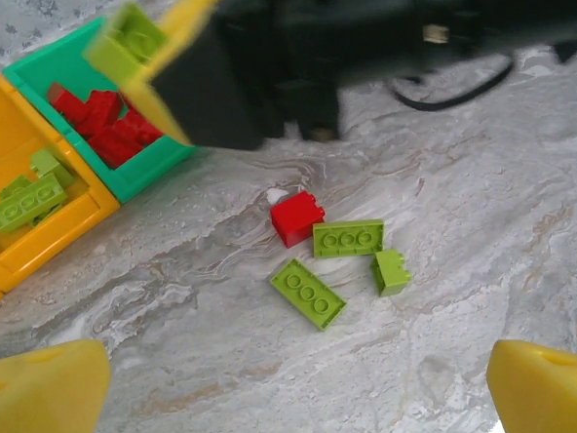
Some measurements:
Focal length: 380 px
> How far away from the viewer does the point at (567, 163) sit? No need to be exact.
40 centimetres
> I'm wondering how far the point at (360, 150) is from the red lego at (295, 217). No need to be exact.
12 centimetres
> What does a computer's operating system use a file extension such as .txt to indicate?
The type of file
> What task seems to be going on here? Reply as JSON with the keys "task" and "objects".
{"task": "sorting by colour into bins", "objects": "toy building bricks"}
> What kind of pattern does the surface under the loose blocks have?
Grey marbled veining
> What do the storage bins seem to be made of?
They seem to be made of plastic.
